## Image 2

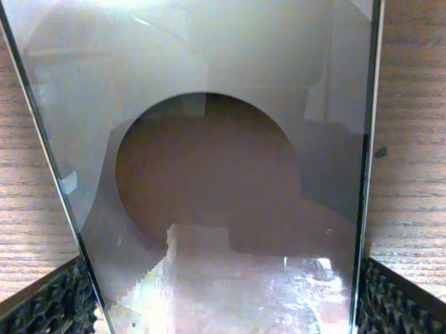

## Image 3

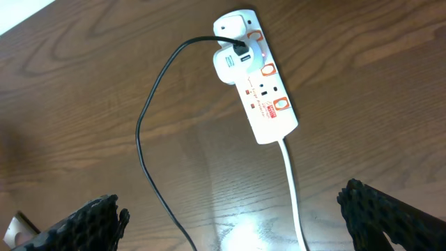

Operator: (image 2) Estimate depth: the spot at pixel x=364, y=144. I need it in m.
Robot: 0.077 m
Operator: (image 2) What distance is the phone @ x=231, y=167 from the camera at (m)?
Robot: 0.081 m
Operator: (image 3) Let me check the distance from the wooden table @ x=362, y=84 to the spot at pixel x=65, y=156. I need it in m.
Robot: 0.564 m
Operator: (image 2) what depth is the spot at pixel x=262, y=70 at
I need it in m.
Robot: 0.071 m
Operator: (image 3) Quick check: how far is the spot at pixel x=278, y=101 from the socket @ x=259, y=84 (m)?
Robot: 0.039 m
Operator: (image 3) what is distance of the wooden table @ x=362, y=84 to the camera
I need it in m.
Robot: 0.326 m
